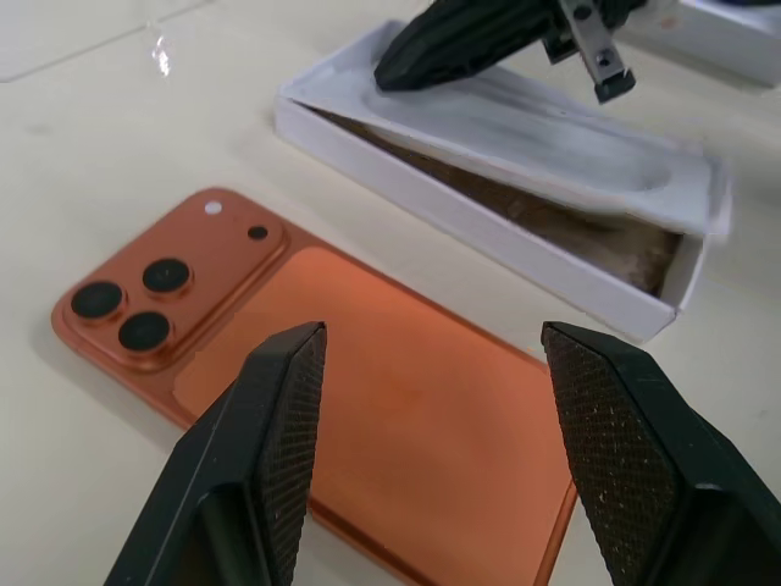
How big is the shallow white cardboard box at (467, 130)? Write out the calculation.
Actual size ≈ 18.1 cm
Opposite edges: (334, 54), (700, 264)
Size in the image = √((700 - 334)² + (264 - 54)²) = 422 px
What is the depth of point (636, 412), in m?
0.07
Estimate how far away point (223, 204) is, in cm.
17.6
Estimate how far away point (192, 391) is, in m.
0.13
